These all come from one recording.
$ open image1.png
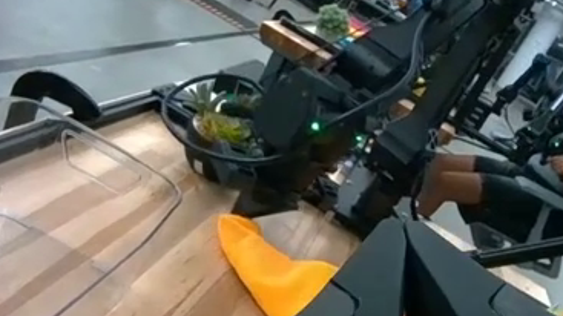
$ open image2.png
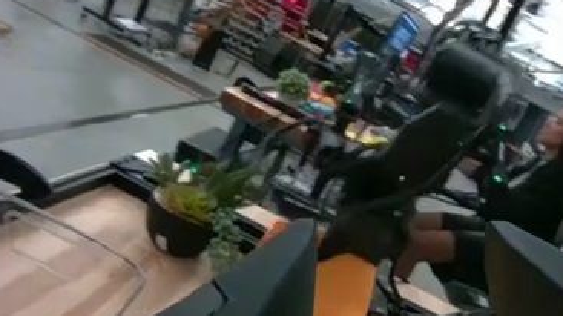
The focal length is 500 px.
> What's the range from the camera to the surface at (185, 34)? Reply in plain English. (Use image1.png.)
Looks like 4053 millimetres.
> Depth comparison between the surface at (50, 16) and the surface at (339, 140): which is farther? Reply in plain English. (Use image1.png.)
The surface at (50, 16), by depth.
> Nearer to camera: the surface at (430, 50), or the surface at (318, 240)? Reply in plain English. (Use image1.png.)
The surface at (430, 50) is nearer the lens.
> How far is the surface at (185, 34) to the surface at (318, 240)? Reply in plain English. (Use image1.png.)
Somewhere around 3636 millimetres.
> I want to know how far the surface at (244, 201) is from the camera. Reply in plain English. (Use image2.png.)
Its depth is about 687 millimetres.
